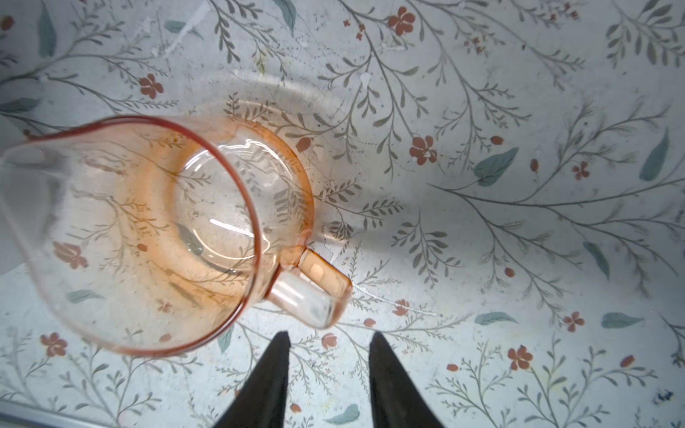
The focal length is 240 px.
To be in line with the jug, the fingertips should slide 0.111 m left.
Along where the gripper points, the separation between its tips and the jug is 0.079 m.
